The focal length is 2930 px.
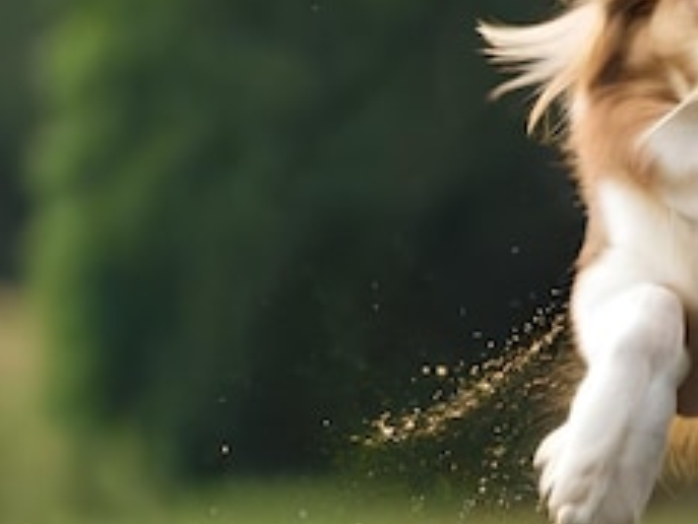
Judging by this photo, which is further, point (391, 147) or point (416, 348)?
point (391, 147)

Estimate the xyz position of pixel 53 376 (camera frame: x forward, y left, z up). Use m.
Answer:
(19.57, 1.96, -0.76)

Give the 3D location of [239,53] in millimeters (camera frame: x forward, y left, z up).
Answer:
(18434, 686, 1309)

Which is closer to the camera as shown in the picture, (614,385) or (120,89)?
(614,385)

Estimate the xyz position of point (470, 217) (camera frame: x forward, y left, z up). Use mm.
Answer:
(16630, -693, 251)

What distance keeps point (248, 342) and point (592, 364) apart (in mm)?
8660

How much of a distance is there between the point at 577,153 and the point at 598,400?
3.03ft

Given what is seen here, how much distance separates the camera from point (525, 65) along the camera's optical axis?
6.14 metres

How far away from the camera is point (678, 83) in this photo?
5.49 metres

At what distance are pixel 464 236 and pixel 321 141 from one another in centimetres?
165

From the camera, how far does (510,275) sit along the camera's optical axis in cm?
1626

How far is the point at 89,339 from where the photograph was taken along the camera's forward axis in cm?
1932

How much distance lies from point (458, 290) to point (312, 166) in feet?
6.51

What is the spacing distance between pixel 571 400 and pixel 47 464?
48.6 feet

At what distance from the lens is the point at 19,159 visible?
30473 millimetres

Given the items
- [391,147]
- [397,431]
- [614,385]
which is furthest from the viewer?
[391,147]

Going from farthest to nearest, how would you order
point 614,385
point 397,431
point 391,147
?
point 391,147, point 397,431, point 614,385

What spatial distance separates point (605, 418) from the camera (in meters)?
5.09

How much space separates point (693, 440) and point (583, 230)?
0.51 meters

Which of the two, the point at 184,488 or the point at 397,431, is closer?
the point at 397,431

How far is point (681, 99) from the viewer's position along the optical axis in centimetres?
549

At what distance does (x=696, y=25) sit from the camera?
17.7ft

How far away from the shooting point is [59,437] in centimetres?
1967
